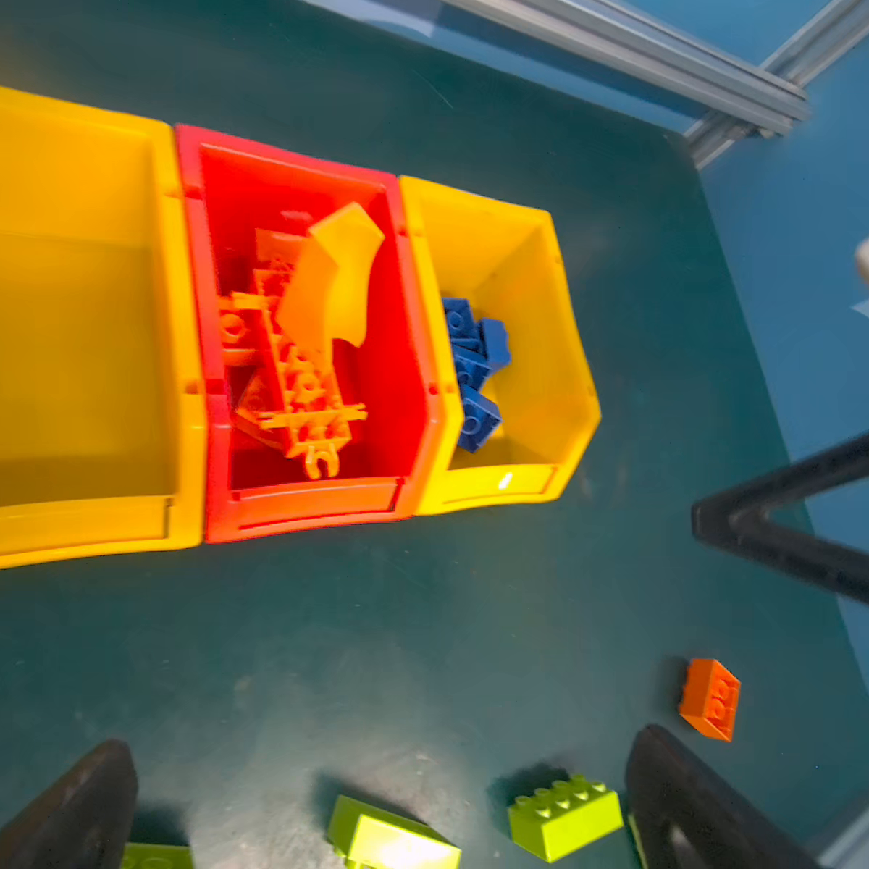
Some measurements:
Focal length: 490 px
**I need the approach-axis distance from the fingertips to the red bin located at column 255, row 188. Report lengths in cm.**
22.0

**How much should the hand move in the plane normal to the approach direction to point right at the red bin located at column 255, row 188 (cm)?**
5.8 left, 9.5 up

